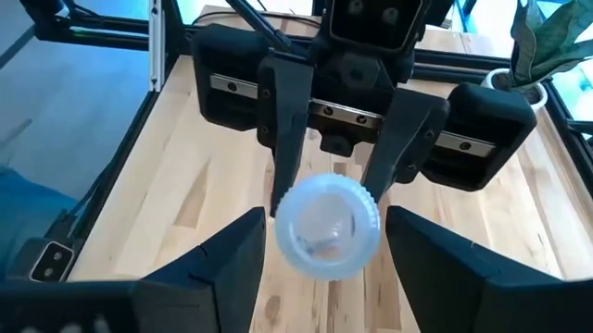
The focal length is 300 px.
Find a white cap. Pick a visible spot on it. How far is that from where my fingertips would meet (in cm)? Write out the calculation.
Where the fingertips would meet: pixel (331, 218), depth ≈ 10.9 cm
White cap: pixel (328, 220), depth ≈ 9.4 cm
Ahead = object depth − fingertip depth = 9.4 − 10.9 = -1.5 cm
Right of the fingertips ≈ -0.2 cm
Down from the fingertips ≈ -0.2 cm
Straight-line distance = √(ahead² + right² + down²) = √((-1.5)² + (-0.2)² + (-0.2)²) = 1.5 cm
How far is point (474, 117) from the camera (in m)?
0.158
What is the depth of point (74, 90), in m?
1.599
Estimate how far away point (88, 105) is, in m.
1.545
